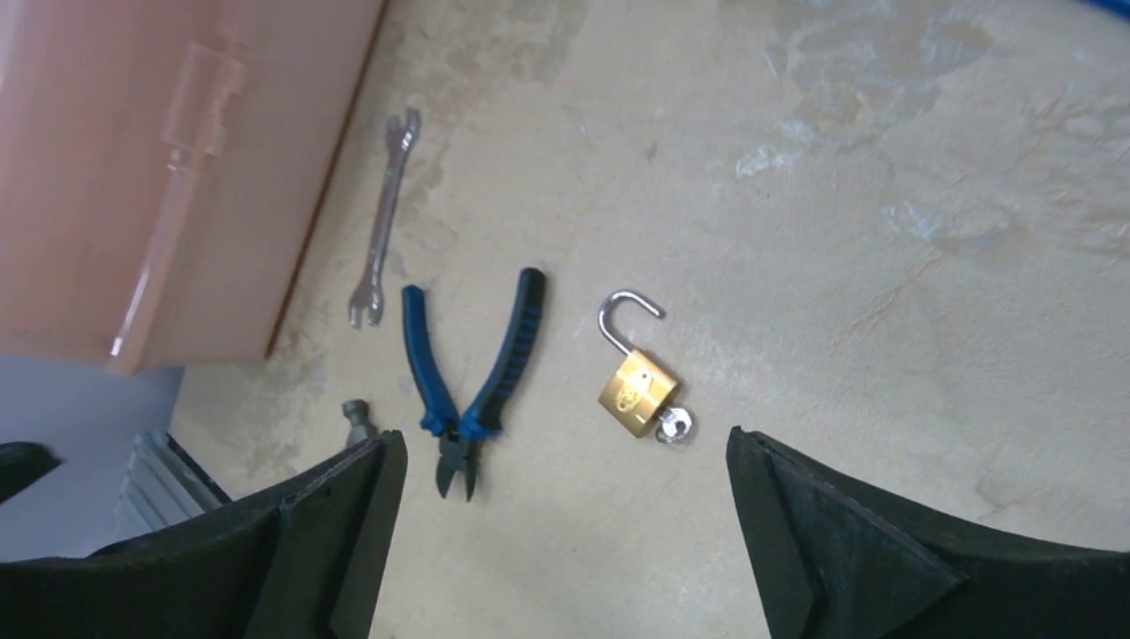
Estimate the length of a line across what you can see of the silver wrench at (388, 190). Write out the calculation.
Physical size ≈ 14.4 cm
Edge pixels: (365, 308), (402, 125)
Size in pixels = √((402 - 365)² + (308 - 125)²) = 187 px
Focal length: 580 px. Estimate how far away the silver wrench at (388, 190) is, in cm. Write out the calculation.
Distance from the camera = focal length · physical size / size in pixels = 580 · 14.4 / 187 = 44.7 cm
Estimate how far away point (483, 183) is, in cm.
39.7
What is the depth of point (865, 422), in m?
0.251
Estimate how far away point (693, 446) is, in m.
0.292
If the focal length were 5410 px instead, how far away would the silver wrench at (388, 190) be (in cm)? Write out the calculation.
Distance from the camera = focal length · physical size / size in pixels = 5410 · 14.4 / 187 = 416.6 cm
